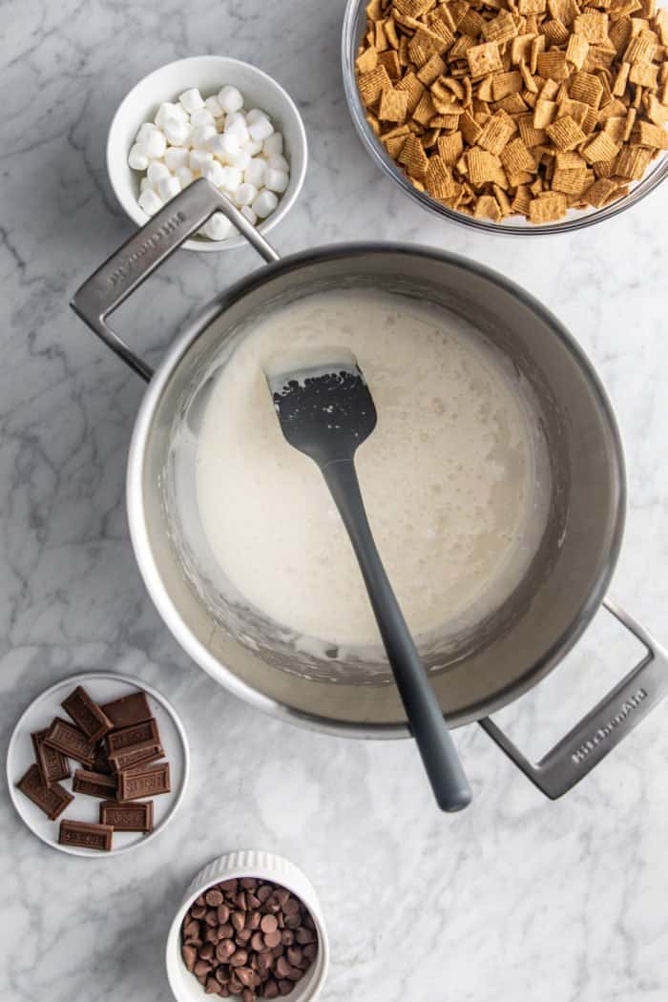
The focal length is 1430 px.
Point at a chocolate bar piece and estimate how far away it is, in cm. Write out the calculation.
Pixel: (86, 715)
Edges: (70, 693), (103, 737)
Apparent size = √((103 − 70)² + (737 − 693)²) = 55 px
Actual size ≈ 3.3 cm
Depth = focal length × actual size ÷ apparent size = 1430 × 3.3 ÷ 55 = 85.8 cm
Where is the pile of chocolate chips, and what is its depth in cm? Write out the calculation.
Pixel: (248, 939)
Edges: (181, 932), (317, 947)
Apparent size = √((317 − 181)² + (947 − 932)²) = 137 px
Actual size ≈ 8.3 cm
Depth = focal length × actual size ÷ apparent size = 1430 × 8.3 ÷ 137 = 86.6 cm
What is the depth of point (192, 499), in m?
0.805
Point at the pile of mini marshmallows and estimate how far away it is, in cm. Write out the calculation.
Pixel: (211, 156)
Edges: (137, 138), (287, 175)
Apparent size = √((287 − 137)² + (175 − 138)²) = 154 px
Actual size ≈ 8.9 cm
Depth = focal length × actual size ÷ apparent size = 1430 × 8.9 ÷ 154 = 82.6 cm
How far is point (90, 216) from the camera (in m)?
0.851
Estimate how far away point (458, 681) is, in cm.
78.1
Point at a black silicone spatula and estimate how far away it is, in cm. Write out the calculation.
Pixel: (335, 441)
Edges: (306, 365), (454, 809)
Apparent size = √((454 − 306)² + (809 − 365)²) = 468 px
Actual size ≈ 25.3 cm
Depth = focal length × actual size ÷ apparent size = 1430 × 25.3 ÷ 468 = 77.3 cm
